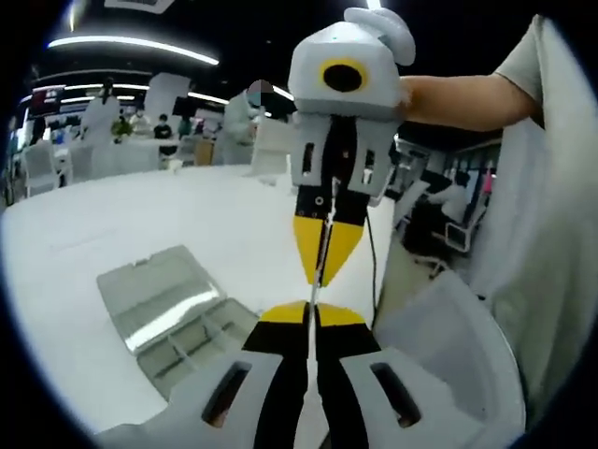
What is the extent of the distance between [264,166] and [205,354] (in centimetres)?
119.0

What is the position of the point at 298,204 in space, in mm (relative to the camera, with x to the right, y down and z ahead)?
(-6, -10, 136)

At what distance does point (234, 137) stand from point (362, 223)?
145.8cm

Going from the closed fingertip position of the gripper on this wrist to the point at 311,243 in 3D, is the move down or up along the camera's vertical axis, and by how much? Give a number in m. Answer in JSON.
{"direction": "up", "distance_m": 0.034}

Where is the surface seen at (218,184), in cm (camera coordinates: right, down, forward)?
(-42.2, -15.9, 87.0)

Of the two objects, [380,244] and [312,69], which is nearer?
[312,69]

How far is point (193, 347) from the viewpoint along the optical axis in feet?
0.596

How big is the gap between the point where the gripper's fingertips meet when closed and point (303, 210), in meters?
0.057

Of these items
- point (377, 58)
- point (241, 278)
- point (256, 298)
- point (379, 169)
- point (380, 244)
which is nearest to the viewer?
point (377, 58)

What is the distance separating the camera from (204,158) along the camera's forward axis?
2.839 metres

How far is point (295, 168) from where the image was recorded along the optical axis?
141mm

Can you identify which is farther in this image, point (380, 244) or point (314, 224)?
point (380, 244)

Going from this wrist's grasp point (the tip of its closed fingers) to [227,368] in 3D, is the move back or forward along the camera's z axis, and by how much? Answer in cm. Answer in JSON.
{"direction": "back", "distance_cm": 7.7}

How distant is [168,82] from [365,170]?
5209 millimetres

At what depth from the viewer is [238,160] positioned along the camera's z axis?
147.9 cm

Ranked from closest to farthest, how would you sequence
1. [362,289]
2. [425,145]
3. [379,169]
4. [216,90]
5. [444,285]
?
[379,169] → [444,285] → [362,289] → [216,90] → [425,145]

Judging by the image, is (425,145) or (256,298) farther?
(425,145)

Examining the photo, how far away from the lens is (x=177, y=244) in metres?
0.377

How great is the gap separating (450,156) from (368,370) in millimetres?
5219

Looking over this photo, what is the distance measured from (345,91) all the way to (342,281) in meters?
0.384

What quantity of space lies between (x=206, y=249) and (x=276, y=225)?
0.809 feet

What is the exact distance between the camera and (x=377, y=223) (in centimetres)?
89.4

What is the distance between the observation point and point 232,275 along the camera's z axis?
0.347 m

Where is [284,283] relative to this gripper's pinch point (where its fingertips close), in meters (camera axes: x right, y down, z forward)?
(-0.041, 0.076, 0.243)

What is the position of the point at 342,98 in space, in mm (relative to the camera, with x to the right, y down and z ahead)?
(23, -78, 112)

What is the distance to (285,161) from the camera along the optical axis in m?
1.443

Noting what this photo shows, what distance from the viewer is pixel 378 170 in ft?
0.421
